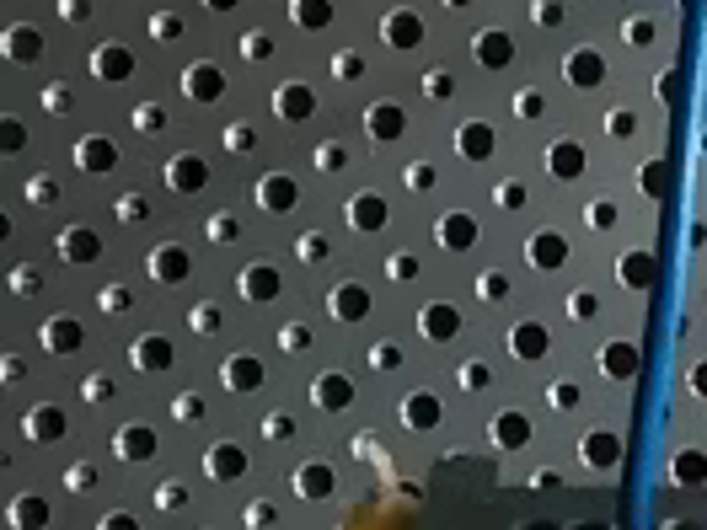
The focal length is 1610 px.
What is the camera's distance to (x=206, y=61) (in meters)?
0.363

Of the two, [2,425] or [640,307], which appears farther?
[2,425]

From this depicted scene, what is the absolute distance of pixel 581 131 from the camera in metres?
0.345

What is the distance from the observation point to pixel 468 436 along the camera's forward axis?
0.352 metres

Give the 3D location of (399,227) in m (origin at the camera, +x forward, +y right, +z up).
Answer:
(0.354, 0.010, 0.008)

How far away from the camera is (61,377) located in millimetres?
372

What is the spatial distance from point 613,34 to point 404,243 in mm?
64

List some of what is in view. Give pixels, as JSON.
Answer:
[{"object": "single blue cable", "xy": [672, 211]}]

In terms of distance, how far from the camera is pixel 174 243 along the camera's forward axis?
14.39 inches

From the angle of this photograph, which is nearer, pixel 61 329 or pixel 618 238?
pixel 618 238

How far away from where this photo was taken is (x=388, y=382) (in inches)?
13.99

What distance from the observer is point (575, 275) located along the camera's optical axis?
34.6 cm

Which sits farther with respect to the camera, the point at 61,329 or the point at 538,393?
the point at 61,329

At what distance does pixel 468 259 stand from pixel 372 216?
25mm

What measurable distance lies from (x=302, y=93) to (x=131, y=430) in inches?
3.28

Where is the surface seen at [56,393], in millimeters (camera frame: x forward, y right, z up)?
(372, -64, -28)

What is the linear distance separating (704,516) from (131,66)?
0.270 meters

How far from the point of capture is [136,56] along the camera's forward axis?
1.201 feet
